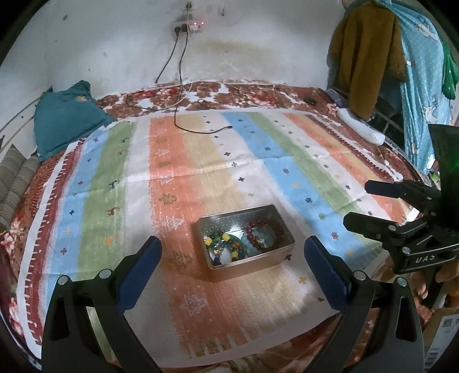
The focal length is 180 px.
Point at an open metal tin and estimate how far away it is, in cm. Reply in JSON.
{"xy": [283, 229], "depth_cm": 28.7}
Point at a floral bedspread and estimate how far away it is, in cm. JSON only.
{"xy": [258, 92], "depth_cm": 97.1}
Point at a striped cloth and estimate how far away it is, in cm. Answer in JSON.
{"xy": [200, 160], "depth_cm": 48.9}
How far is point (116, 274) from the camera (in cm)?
6.6
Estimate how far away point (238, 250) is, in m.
0.31
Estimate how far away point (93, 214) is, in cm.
31.2
